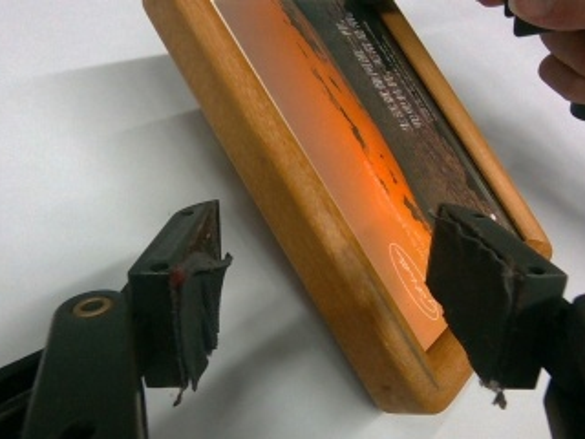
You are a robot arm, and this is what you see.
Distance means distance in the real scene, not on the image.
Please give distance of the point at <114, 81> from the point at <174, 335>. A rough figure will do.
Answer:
about 6 inches
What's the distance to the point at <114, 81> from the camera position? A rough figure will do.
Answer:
about 7 inches
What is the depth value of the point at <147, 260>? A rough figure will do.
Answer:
about 3 inches
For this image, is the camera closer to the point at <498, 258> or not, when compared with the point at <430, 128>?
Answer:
yep
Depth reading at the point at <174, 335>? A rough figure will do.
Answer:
about 3 inches
